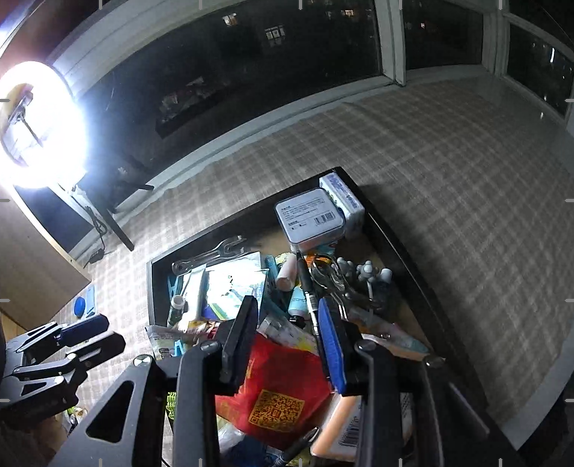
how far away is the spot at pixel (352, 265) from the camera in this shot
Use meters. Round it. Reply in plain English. The spot at pixel (352, 265) sits 0.24 m from the camera.
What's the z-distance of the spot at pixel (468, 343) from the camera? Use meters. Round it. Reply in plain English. The estimated depth of the spot at pixel (468, 343) from the camera is 0.19 m.
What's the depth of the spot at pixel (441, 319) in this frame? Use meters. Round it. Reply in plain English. The distance from the camera to the spot at pixel (441, 319) is 0.18 m.
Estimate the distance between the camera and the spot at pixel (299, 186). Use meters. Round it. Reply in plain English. The spot at pixel (299, 186) appears at a camera distance of 0.32 m.
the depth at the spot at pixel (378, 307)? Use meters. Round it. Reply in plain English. The estimated depth of the spot at pixel (378, 307) from the camera is 0.22 m.
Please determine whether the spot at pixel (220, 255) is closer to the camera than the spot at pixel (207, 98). yep
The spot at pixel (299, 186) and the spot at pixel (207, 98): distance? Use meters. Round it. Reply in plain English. The vector from the spot at pixel (299, 186) to the spot at pixel (207, 98) has a length of 0.31 m.
